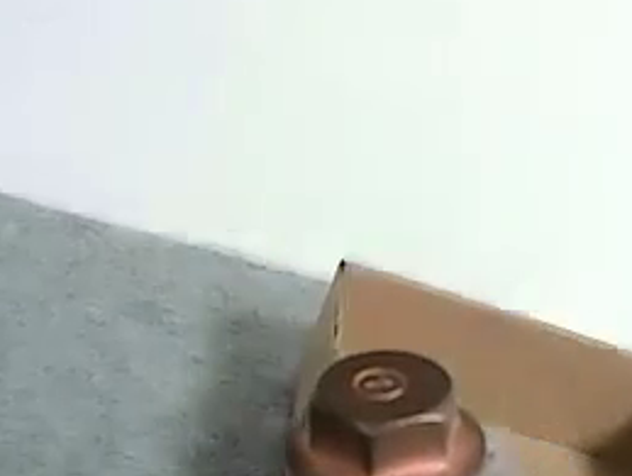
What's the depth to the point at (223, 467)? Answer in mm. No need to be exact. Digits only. 372
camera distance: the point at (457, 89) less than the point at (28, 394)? no
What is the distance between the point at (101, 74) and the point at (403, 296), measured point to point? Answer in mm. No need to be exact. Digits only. 157
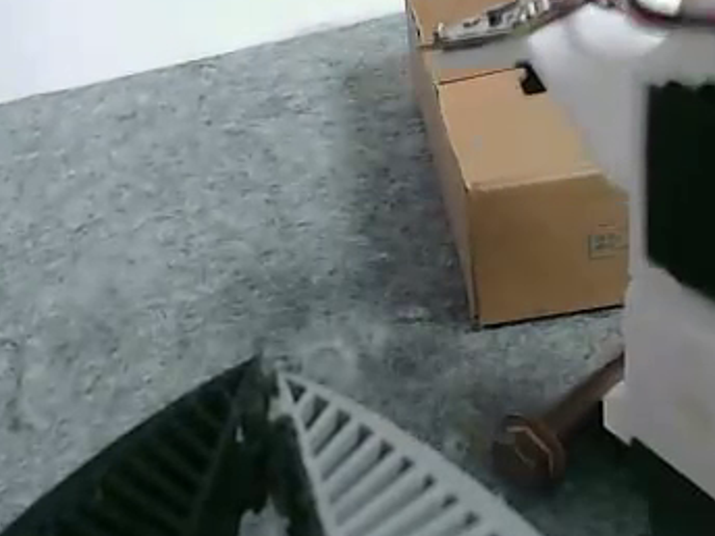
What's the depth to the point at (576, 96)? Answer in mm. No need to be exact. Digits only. 176
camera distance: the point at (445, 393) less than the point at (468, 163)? yes
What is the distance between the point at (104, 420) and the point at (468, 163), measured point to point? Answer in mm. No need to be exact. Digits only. 159
